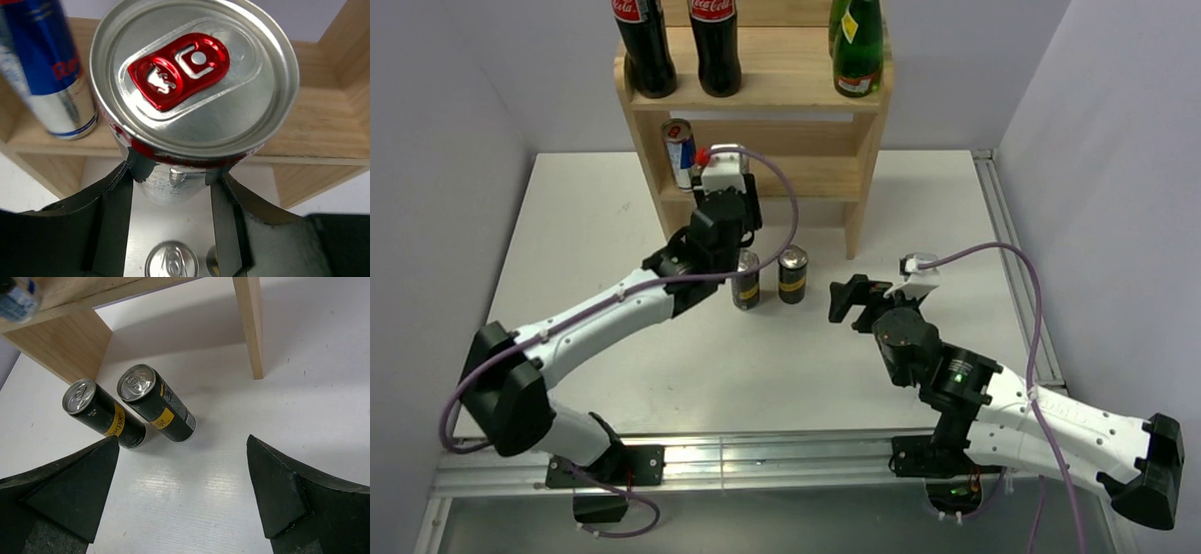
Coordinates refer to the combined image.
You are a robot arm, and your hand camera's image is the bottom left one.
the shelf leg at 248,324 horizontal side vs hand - Right
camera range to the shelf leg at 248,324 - 28.5 centimeters
